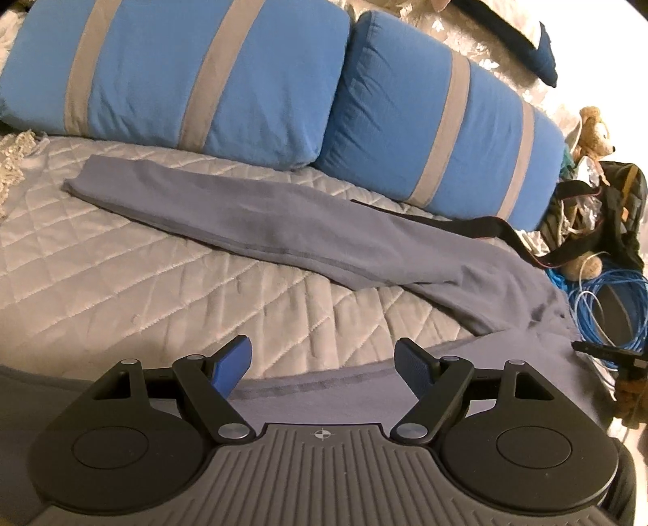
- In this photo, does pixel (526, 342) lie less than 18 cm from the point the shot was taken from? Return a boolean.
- False
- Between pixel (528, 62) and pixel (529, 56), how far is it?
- 2.3 cm
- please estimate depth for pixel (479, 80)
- 43.2 cm
